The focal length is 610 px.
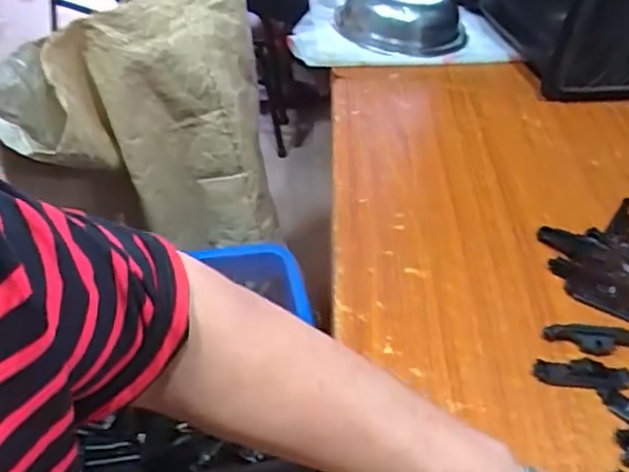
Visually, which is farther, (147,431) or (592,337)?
(147,431)

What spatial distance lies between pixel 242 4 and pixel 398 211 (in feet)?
1.366

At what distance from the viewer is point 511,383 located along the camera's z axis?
0.467 metres

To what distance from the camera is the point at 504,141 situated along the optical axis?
690mm

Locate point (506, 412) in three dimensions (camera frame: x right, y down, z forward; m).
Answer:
(0.143, 0.130, 0.448)

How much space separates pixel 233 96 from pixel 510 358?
0.496 m

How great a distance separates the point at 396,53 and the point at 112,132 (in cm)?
38.2

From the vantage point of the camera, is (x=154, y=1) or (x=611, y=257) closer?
(x=611, y=257)

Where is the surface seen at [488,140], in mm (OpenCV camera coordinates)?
(201, -110, 690)

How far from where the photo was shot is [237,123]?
829mm

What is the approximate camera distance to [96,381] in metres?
0.298

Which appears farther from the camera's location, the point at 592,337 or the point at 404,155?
the point at 404,155

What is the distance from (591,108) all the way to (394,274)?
411mm

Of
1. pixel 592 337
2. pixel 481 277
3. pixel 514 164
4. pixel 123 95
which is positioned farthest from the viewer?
pixel 123 95

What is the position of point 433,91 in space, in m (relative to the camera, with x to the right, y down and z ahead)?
(0.151, -0.183, 0.760)

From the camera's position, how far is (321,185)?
1.431 metres

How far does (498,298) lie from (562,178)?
0.202 meters

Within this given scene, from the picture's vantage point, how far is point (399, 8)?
81.2cm

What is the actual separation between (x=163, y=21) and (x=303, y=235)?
2.670 ft

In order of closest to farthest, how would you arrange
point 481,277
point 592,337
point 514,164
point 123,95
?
point 592,337 → point 481,277 → point 514,164 → point 123,95

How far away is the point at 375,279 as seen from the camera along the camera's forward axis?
53.2cm

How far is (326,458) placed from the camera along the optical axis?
0.332 meters

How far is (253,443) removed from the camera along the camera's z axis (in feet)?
1.098
